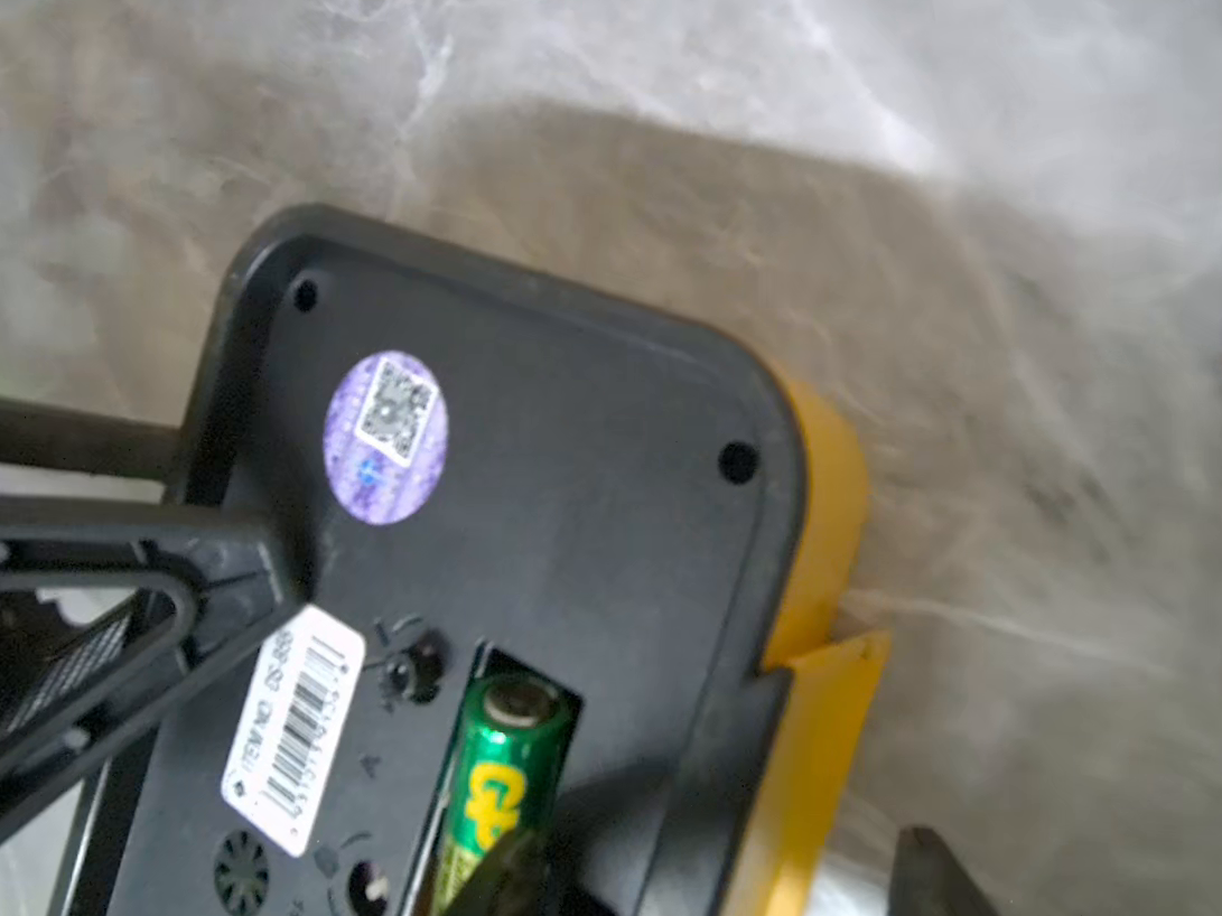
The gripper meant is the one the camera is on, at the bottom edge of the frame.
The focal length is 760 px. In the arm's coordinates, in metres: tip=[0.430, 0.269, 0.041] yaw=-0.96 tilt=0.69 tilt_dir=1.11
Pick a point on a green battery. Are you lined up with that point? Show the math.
Green battery: at (495, 769)
Going straight down, the gripper lands at: (717, 871)
Error right in the image ≈ -0.024 m
Error up in the image ≈ 0.012 m
Image right, in the arm's axes = (cos(yaw), sin(yaw)) = (cos(-0.96), sin(-0.96)) = (0.574, -0.819)
Image up, in the arm's axes = (-sin(yaw), cos(yaw)) = (0.819, 0.574)
Move = error right * image right + error up * image up = -0.024 * (0.574, -0.819) + 0.012 * (0.819, 0.574) = (-0.004, 0.027) m
New position = tip + move = (0.430, 0.269) + (-0.004, 0.027) = (0.426, 0.296) m
Length of the move = sqrt((-0.004)^2 + 0.027^2) = 0.027 m
Lined up (within 0.02 m)? 0.027 >= 0.02, so no
